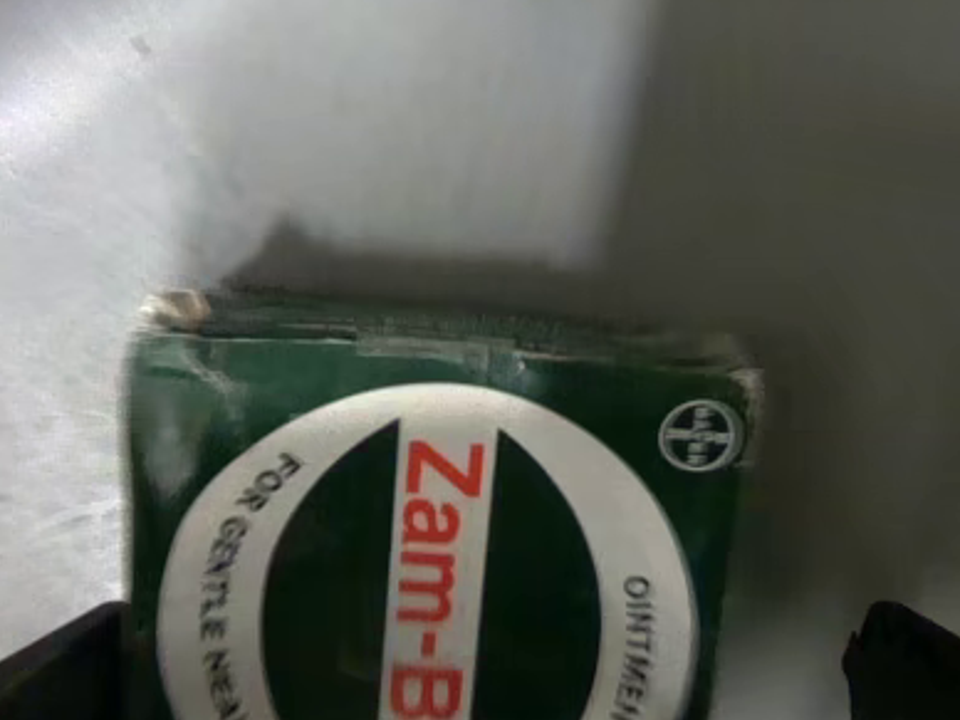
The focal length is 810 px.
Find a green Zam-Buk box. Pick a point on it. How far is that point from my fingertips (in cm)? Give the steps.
Where the fingertips would meet: pixel (485, 650), depth: about 9.5 cm
Green Zam-Buk box: pixel (434, 486), depth: about 7.8 cm
Forward = object depth - fingertip depth = 7.8 - 9.5 = -1.7 cm
Right of the fingertips: about -0.5 cm
Down from the fingertips: about -2.2 cm
Total distance = sqrt(forward^2 + right^2 + down^2) = sqrt((-1.7)^2 + (-0.5)^2 + (-2.2)^2) = 2.8 cm
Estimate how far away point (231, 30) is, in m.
0.09
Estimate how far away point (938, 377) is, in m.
0.10
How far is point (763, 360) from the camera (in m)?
0.10
